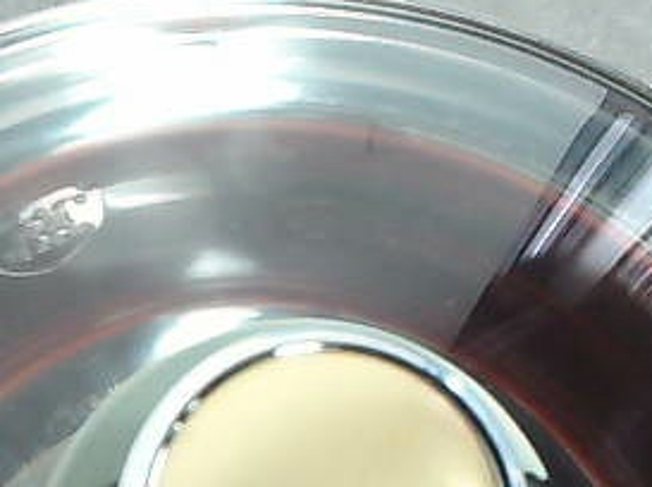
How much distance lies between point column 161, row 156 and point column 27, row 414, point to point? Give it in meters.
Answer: Around 0.060 meters.
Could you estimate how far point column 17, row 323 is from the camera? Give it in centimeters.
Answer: Around 21.8 centimeters.
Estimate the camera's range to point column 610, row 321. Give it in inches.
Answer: Around 8.9 inches.
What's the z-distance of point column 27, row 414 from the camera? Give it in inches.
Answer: Around 8.7 inches.
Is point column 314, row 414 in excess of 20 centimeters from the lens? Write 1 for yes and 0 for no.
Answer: 0
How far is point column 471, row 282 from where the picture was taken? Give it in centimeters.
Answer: Around 23.1 centimeters.
